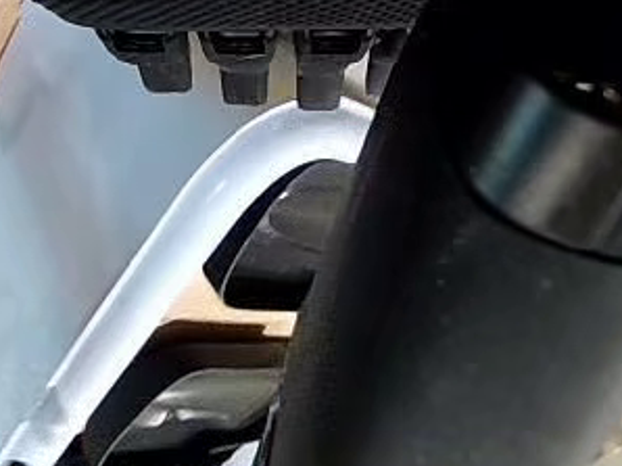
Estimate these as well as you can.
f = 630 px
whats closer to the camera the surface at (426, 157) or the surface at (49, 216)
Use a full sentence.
Weighing the surface at (426, 157) against the surface at (49, 216) for camera distance, the nearer is the surface at (426, 157).
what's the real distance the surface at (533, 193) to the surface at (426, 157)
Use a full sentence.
In the real scene, the surface at (533, 193) and the surface at (426, 157) are separated by 11 millimetres, point to point.
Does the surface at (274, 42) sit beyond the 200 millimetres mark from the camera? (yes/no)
No.
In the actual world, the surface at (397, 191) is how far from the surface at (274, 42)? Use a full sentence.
Going straight from the surface at (397, 191) to the surface at (274, 42) covers 88 millimetres.
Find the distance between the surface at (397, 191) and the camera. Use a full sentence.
The camera is separated from the surface at (397, 191) by 68 millimetres.
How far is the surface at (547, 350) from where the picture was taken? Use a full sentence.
The distance from the camera to the surface at (547, 350) comes out to 70 millimetres.
